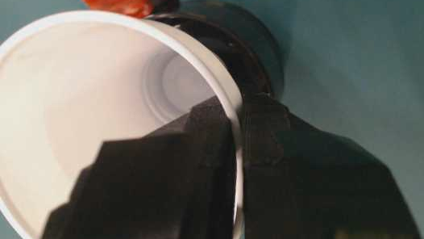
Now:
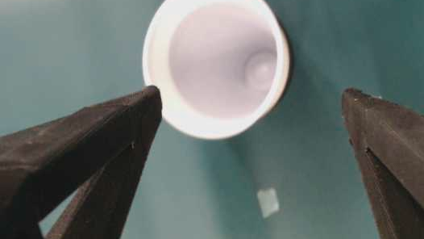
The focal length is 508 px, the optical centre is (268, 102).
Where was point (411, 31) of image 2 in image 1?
out of view
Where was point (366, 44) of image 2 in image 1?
[379, 16]
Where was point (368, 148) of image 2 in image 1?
on the gripper
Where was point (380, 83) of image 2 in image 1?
[406, 66]
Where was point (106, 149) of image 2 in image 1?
on the gripper
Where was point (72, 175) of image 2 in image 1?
on the gripper
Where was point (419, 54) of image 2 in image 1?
out of view
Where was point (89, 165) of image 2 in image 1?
on the gripper
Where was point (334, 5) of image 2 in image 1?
out of view
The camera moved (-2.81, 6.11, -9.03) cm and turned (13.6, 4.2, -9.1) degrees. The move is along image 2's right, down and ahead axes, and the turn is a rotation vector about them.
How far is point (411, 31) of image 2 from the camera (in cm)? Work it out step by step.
Match in image 1: out of view, so can't triangulate
Depth by eye ≈ 32.6 cm
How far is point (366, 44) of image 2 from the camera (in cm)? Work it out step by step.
Match in image 1: (379, 16)
Lens distortion: small
Without the rotation = (379, 16) rotated by (-13.6, -4.2, 9.1) degrees = (342, 153)
Parallax in y = 153 − 44 = 109 px
Pixels from centre = 153 − 102 = 51 px
Depth = (focal length × move down − pixels from centre × move ahead) ÷ parallax = (508 × 6.11 − 51 × (-9.03)) ÷ 109 = (3103.88 − (-460.53)) ÷ 109 = 3564.41 ÷ 109 = 32.7 cm
